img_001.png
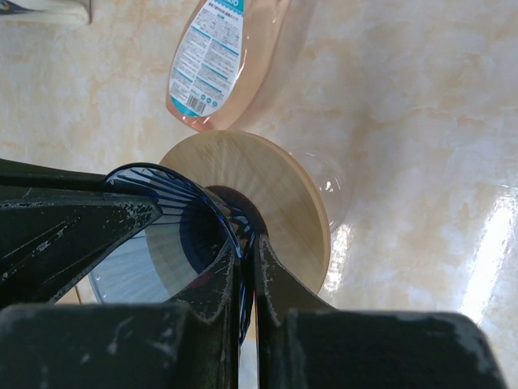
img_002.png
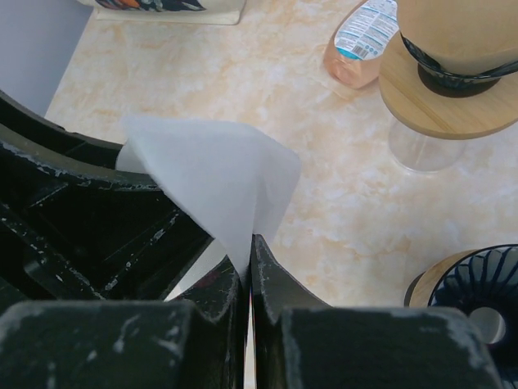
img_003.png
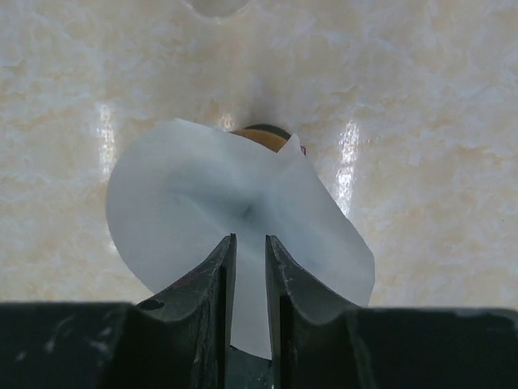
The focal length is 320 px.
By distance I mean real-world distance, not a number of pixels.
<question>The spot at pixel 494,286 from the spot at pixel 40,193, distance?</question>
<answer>21.6 inches</answer>
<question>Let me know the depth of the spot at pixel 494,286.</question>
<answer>14.7 inches</answer>
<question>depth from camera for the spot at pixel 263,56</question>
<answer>12.7 inches</answer>
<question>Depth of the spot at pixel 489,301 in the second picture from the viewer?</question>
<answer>8.4 inches</answer>
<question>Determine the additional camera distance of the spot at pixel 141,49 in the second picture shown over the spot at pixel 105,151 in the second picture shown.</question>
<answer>17.3 inches</answer>
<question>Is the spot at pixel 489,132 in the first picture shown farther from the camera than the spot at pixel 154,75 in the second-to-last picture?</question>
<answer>no</answer>
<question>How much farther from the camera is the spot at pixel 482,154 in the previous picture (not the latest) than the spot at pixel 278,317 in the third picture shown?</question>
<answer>10.6 inches</answer>
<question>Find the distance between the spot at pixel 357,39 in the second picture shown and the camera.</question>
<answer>15.4 inches</answer>
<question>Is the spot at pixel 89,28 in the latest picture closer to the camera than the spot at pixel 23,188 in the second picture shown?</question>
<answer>no</answer>
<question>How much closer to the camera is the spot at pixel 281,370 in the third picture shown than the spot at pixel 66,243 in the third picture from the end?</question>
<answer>2.3 inches</answer>
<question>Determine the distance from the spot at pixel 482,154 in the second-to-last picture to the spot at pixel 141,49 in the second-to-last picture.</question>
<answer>22.4 inches</answer>
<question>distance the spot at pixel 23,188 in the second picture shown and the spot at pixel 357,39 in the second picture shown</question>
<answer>15.7 inches</answer>
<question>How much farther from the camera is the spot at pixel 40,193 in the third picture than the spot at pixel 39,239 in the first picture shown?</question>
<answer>9.6 inches</answer>
